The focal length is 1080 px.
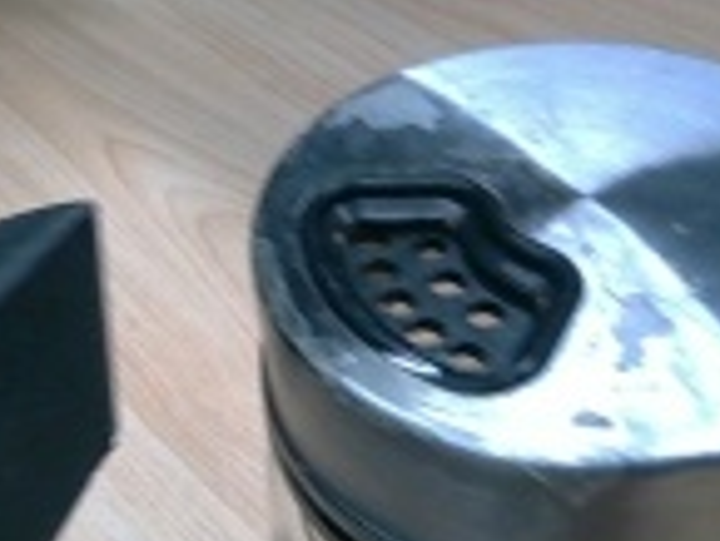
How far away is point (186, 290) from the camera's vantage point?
0.206 metres

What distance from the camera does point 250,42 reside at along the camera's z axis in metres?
0.278

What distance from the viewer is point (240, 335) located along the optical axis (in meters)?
0.195

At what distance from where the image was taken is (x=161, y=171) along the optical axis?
0.777 ft

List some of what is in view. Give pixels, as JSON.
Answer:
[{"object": "steel shaker lid", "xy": [603, 265]}, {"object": "spice jar", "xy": [593, 409]}]

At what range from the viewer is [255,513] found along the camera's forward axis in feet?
0.545

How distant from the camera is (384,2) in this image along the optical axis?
0.948 ft

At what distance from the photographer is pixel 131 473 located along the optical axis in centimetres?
17.4

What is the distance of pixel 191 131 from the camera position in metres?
0.247
